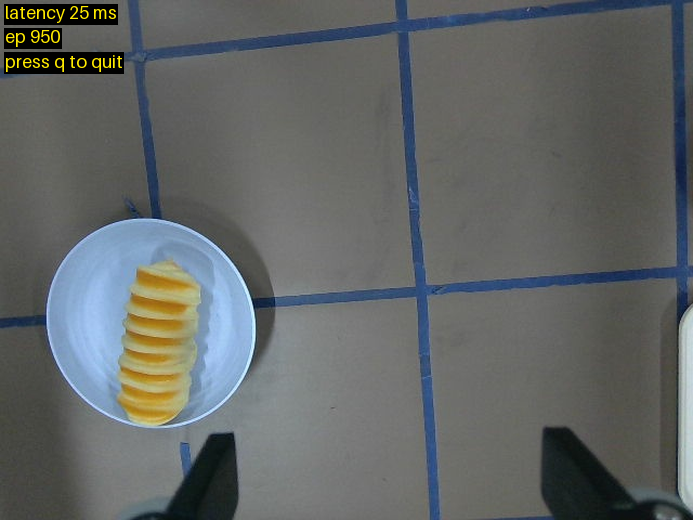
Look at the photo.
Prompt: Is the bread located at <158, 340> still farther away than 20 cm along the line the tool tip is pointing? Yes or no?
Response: Yes

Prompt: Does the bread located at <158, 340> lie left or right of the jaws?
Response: Left

